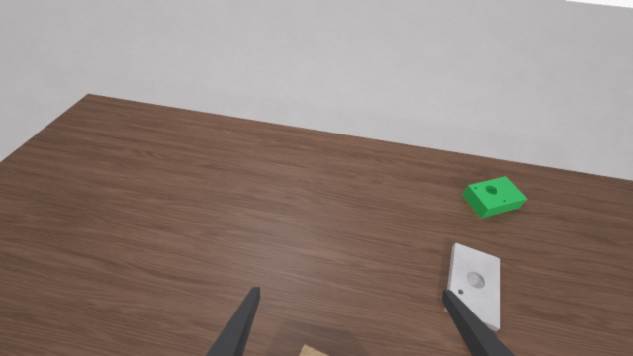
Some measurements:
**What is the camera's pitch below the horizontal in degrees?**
49 degrees

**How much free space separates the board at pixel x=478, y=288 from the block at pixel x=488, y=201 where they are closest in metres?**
0.079 m

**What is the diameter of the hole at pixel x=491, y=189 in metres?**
0.021 m

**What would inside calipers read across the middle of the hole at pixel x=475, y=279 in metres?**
0.026 m

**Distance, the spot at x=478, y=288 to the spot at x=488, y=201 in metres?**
0.157 m

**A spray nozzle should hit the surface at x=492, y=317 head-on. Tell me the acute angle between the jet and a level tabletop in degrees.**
90 degrees

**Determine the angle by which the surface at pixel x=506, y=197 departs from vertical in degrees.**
89 degrees

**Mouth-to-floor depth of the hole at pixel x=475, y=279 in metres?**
0.007 m

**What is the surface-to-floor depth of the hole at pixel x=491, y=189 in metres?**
0.012 m

